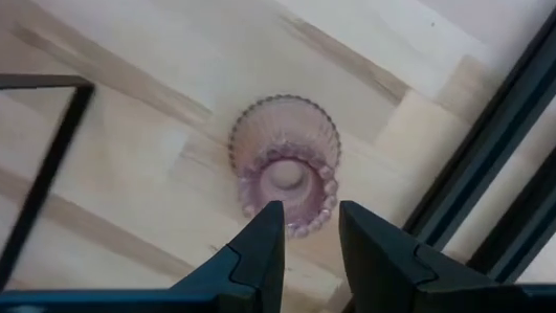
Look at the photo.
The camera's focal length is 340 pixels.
how far away is the surface at [308, 4] from the camera in this shot
Report lengths in mm. Reply in plain English. Somewhere near 198 millimetres.
how far away is the surface at [61, 16] from the camera in this shot
Report lengths in mm. Reply in plain English. Somewhere near 204 millimetres.
how far away is the surface at [434, 13] from the camera in this shot
Report lengths in mm. Reply in plain English. Somewhere near 196 millimetres.
how far away is the surface at [535, 132] from the camera in this shot
Report lengths in mm. Reply in plain English. Somewhere near 207 millimetres.
how far away is the surface at [404, 105] from the camera in this shot
Report lengths in mm. Reply in plain English. Somewhere near 208 millimetres.
how far away is the surface at [324, 251] from the camera in this shot
Report lengths in mm. Reply in plain English. Somewhere near 231 millimetres.
Give me the depth of the surface at [549, 136]. Report lengths in mm. Reply in plain English. 207 millimetres, roughly.
Report the point-to-point distance between the surface at [324, 251] and the surface at [308, 4]. Report lengths in mm. Reply in plain English. Looks like 157 millimetres.
